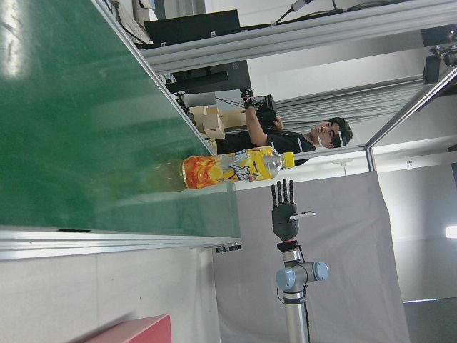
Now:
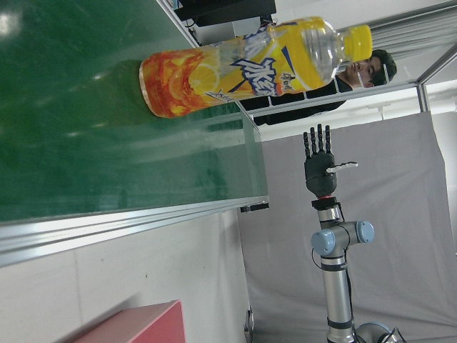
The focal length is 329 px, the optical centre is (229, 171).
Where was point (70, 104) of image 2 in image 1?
[141, 176]
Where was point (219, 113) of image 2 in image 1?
hidden
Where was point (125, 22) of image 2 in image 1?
[159, 125]
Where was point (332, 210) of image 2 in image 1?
[294, 252]
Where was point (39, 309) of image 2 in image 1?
[75, 308]
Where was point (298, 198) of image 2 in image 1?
[266, 241]
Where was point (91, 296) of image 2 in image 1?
[104, 306]
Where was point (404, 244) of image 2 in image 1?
[357, 284]
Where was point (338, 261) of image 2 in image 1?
[298, 296]
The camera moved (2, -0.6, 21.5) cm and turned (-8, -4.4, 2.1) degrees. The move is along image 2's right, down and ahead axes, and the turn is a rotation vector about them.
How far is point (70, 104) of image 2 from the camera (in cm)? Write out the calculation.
In image 1: (141, 176)
Lens distortion: small
With the camera's turn undone = (141, 176) rotated by (8, 4.4, -2.1) degrees = (166, 133)
Disparity in x = 166 - 70 = 96 px
Pixels from centre = 166 - 229 = -63 px
Depth = (focal length · move right - pixels from centre · move ahead) / disparity = (329 · 2 - (-63) · 21.5) / 96 = (658 - (-1354.5)) / 96 = 2012.5 / 96 = 21.0 cm
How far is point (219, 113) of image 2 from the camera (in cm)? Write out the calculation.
In image 1: hidden, so can't triangulate
Depth by eye ≈ 64.8 cm
